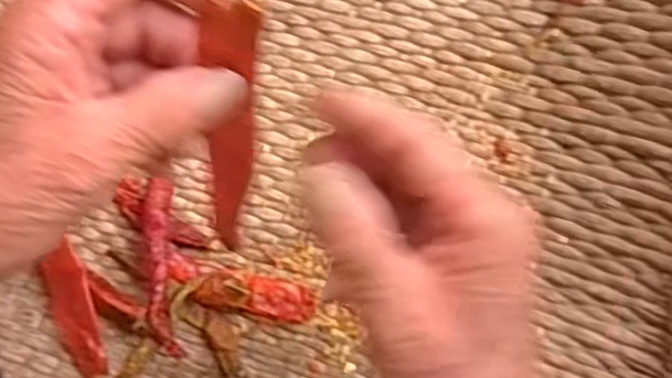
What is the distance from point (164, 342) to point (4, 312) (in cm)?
7.2

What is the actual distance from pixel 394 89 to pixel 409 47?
0.023m

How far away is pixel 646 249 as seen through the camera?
36.9 cm

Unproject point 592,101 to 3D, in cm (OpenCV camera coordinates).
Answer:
(11.7, -4.2, 38.3)

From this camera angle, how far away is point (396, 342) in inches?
9.60

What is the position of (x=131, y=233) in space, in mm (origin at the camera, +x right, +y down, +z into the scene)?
(-97, 21, 365)

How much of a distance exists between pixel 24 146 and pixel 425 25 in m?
0.236

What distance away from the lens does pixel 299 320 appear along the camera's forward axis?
14.27 inches

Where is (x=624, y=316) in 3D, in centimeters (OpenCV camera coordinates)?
(12.3, 5.4, 37.0)

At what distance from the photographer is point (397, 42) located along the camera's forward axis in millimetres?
393

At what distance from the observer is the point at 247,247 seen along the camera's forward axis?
370mm

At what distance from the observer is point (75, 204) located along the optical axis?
0.219 m

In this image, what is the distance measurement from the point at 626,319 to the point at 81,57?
26.4cm

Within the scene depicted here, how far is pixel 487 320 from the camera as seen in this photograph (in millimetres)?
248

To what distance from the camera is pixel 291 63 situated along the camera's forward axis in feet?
1.258

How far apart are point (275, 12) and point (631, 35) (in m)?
0.166

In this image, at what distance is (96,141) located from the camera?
0.723 ft

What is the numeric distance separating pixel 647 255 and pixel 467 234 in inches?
5.82
